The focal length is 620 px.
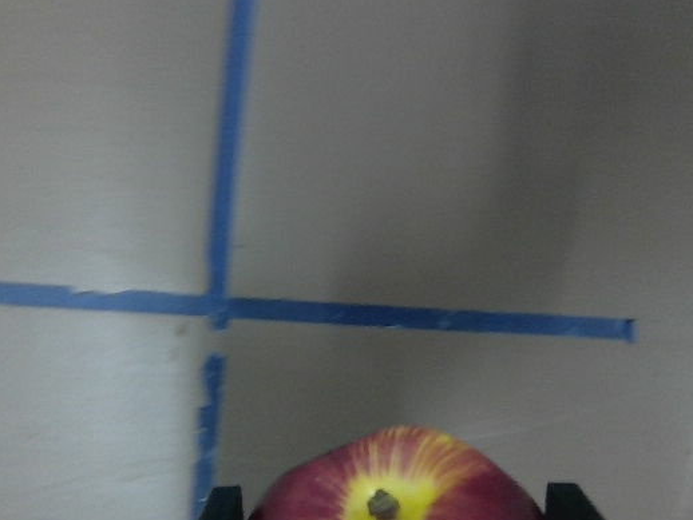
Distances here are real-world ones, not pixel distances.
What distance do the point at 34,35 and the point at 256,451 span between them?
0.203 meters

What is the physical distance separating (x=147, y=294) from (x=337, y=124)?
11.2 cm

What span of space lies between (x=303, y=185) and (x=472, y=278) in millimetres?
87

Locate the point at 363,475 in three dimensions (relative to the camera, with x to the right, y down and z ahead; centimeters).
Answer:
(0.4, 4.7, 13.4)

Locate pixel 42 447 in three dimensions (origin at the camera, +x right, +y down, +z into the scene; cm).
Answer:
(-14.0, 8.6, 28.2)

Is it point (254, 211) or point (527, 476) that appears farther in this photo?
point (527, 476)

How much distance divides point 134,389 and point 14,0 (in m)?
0.171

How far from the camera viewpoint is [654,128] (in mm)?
276

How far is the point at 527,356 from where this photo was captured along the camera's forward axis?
0.943ft

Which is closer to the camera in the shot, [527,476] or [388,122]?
[388,122]

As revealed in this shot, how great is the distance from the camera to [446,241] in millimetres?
278

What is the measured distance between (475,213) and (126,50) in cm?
16.3

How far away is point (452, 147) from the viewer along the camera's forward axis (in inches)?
10.72

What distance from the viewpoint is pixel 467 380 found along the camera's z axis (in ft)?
0.943

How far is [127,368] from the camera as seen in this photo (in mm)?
278

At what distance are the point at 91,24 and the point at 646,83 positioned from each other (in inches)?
9.29

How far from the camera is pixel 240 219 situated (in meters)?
0.272

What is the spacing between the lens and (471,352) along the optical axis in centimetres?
28.6

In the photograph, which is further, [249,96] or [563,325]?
[563,325]

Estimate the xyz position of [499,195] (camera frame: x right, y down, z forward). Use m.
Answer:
(0.068, -0.028, 0.276)

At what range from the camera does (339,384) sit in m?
0.284
